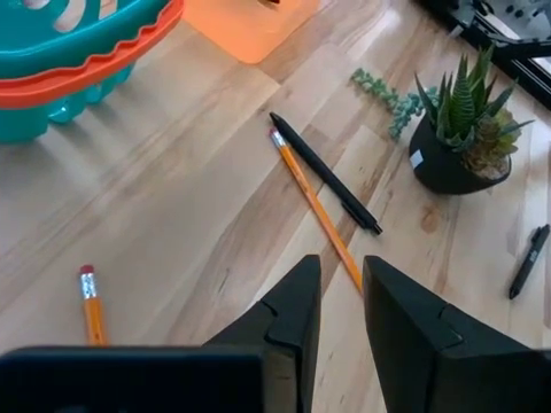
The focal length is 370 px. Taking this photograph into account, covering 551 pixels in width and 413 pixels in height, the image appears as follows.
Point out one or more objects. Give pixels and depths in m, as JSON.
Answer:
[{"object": "pencil", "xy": [90, 304], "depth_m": 0.223}]

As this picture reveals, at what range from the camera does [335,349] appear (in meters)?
0.265

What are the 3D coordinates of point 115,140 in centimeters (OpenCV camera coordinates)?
(-11.6, -4.8, 28.4)

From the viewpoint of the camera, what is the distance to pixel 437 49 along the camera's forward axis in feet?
1.796

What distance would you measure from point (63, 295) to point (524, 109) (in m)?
0.662

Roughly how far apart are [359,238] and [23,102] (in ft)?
0.807

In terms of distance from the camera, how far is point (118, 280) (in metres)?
0.238

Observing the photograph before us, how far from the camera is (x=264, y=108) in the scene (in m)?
0.354

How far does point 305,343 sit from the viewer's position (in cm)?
6.9

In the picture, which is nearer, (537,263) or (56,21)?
(56,21)

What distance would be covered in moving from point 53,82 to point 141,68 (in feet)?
0.472

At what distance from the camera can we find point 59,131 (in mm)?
272

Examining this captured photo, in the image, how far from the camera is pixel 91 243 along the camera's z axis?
0.798ft

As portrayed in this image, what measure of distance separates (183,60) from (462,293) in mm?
336

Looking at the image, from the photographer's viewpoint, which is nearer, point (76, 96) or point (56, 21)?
point (76, 96)

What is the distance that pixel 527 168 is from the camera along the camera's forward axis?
48.7 centimetres

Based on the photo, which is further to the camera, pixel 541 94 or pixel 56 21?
pixel 541 94

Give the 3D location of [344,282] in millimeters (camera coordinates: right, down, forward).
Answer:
(56, 61, 294)
